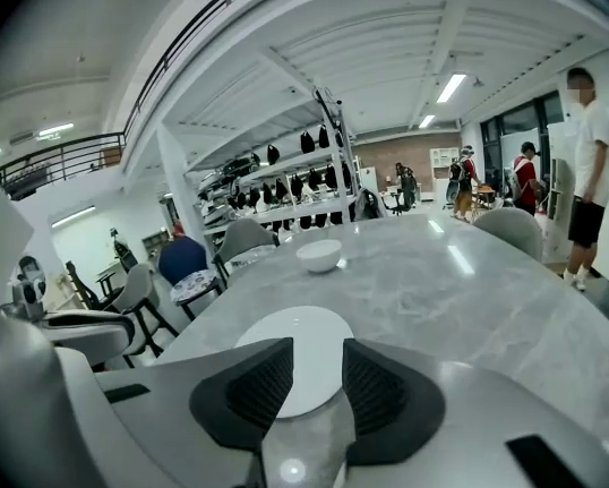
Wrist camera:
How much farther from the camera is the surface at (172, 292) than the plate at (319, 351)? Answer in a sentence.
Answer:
Compared with the plate at (319, 351), the surface at (172, 292) is farther from the lens by 1.03 m.
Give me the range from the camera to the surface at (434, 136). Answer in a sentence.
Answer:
The camera sees the surface at (434, 136) at a depth of 3.96 m.
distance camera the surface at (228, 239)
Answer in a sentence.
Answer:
The range from the camera to the surface at (228, 239) is 1.39 m.
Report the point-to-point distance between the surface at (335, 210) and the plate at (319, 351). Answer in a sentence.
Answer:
The straight-line distance between the surface at (335, 210) and the plate at (319, 351) is 1.21 m.
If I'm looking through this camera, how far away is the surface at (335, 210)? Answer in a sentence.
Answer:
The distance from the camera to the surface at (335, 210) comes out to 1.30 m.
